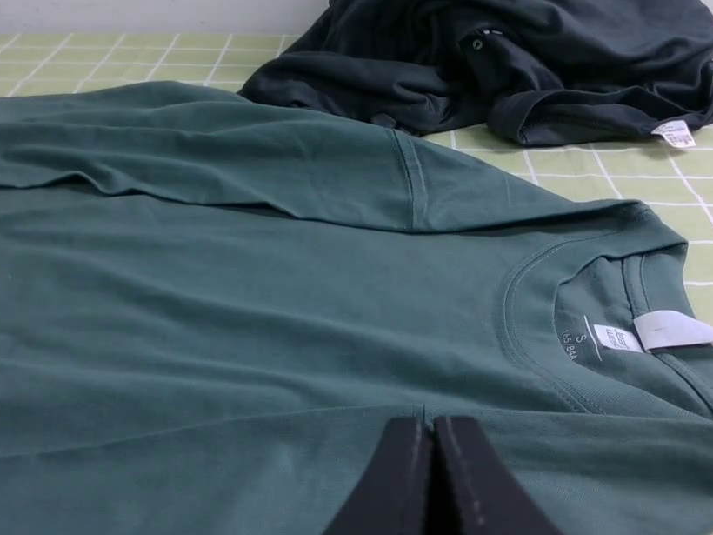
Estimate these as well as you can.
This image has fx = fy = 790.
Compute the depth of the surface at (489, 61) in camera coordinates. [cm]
56.0 cm.

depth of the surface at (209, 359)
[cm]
36.5 cm.

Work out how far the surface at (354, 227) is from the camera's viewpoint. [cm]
46.3 cm.

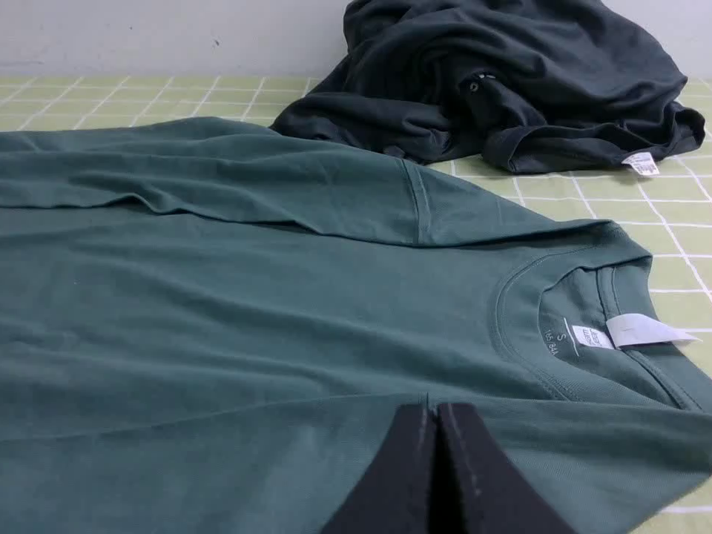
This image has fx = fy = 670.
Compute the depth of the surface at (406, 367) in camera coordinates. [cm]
35.2 cm.

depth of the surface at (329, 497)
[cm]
28.5 cm.

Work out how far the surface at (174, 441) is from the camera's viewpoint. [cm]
31.6 cm.

